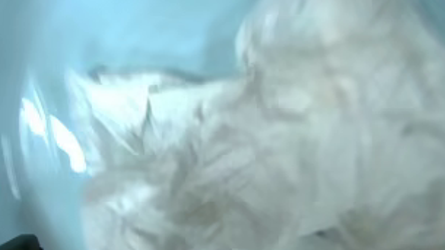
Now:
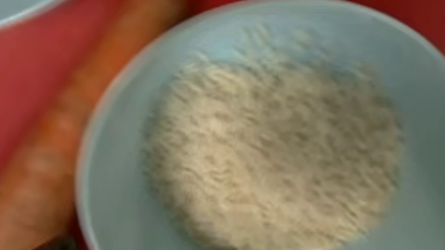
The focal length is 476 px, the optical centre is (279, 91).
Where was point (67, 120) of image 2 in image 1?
out of view
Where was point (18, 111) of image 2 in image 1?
out of view
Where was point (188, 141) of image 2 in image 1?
out of view
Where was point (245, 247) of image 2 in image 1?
out of view
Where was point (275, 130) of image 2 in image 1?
out of view
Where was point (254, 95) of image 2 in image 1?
out of view
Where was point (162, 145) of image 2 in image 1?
out of view
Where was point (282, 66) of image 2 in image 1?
out of view
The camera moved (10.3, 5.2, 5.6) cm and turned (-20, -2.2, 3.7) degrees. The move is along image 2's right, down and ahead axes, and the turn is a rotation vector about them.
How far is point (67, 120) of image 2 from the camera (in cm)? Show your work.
In image 1: out of view, so can't triangulate
Estimated depth ≈ 14.8 cm
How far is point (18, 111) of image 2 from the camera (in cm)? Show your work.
In image 1: out of view, so can't triangulate
Estimated depth ≈ 16.7 cm
